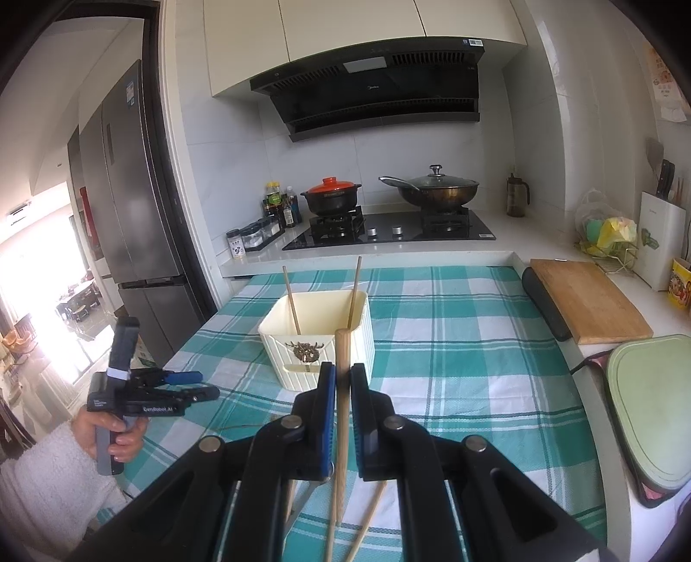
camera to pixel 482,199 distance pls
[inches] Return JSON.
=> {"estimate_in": 42.9}
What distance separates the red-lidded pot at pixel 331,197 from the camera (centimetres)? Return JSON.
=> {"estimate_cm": 96.6}
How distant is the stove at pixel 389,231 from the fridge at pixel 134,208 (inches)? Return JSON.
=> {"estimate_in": 44.3}
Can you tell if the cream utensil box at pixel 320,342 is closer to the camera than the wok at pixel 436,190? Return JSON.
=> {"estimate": true}
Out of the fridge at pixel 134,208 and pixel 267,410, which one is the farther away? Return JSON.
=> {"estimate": "fridge at pixel 134,208"}
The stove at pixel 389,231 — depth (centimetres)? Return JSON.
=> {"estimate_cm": 93.6}
